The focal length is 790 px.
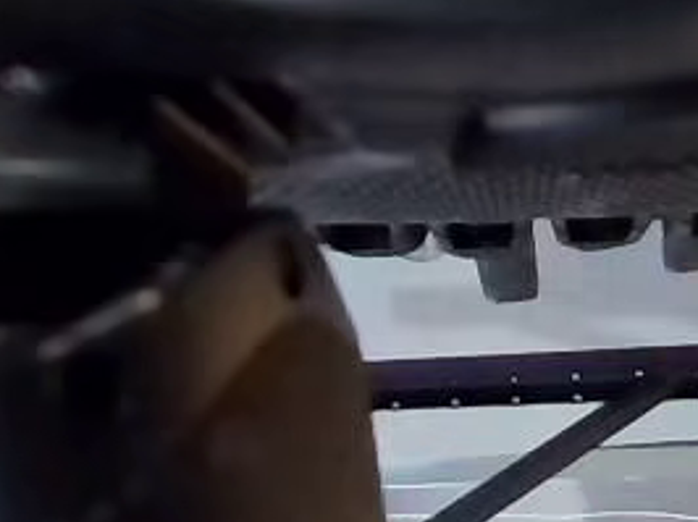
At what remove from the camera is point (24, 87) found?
0.183 ft

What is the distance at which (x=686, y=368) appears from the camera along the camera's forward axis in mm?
654

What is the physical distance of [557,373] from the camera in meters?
0.686

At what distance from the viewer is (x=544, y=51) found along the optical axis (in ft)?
0.170

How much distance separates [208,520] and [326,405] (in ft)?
0.046

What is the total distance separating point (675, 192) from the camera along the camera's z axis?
0.071 metres

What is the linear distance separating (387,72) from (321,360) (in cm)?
2.0

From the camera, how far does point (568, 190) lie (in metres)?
0.068

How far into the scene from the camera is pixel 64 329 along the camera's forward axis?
4.1 centimetres

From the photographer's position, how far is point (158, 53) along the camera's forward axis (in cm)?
5.4

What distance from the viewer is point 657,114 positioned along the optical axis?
5.5 cm

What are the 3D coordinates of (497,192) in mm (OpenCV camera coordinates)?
(13, -6, 69)

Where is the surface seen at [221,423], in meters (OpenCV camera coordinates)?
(-0.007, 0.010, 0.047)

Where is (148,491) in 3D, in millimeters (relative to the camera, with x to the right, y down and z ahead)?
(-10, 12, 41)

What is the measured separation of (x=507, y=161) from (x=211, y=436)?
0.100 ft
